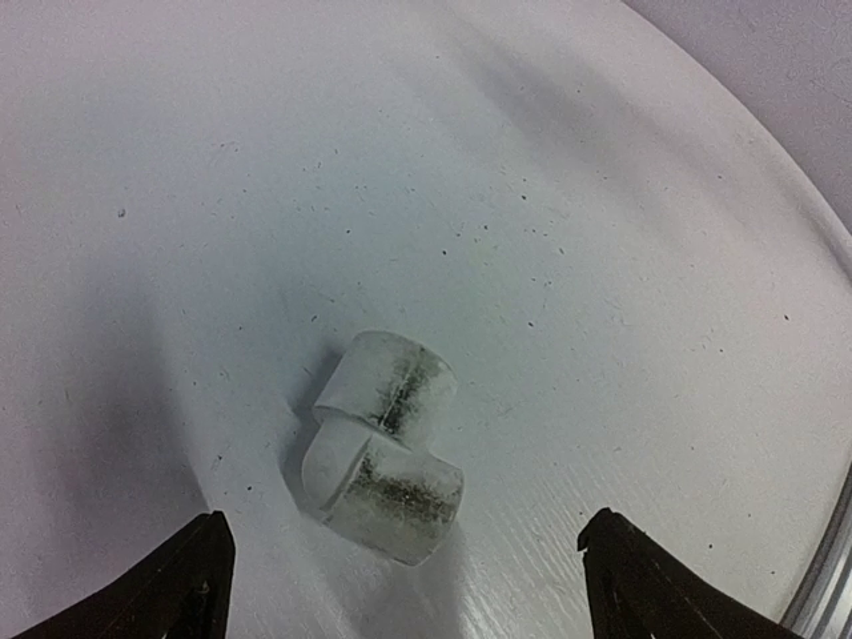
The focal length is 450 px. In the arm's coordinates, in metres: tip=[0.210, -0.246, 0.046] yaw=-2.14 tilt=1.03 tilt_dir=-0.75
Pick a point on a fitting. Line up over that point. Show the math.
Fitting: pixel (384, 446)
Going straight down, the gripper lands at: (392, 544)
Error right in the picture ≈ -0.004 m
Error up in the picture ≈ 0.027 m
Picture right, in the arm's axes = (cos(yaw), sin(yaw)) = (cos(-2.14), sin(-2.14)) = (-0.539, -0.842)
Picture up, in the arm's axes = (-sin(yaw), cos(yaw)) = (0.842, -0.539)
Move = error right × picture right + error up × picture up = -0.004 × (-0.539, -0.842) + 0.027 × (0.842, -0.539) = (0.025, -0.011) m
New position = tip + move = (0.210, -0.246) + (0.025, -0.011) = (0.235, -0.257) m
Length of the move = √(0.025² + (-0.011)²) = 0.027 m
Lined up before the move (within 0.02 m)? 0.027 ≥ 0.02, so no
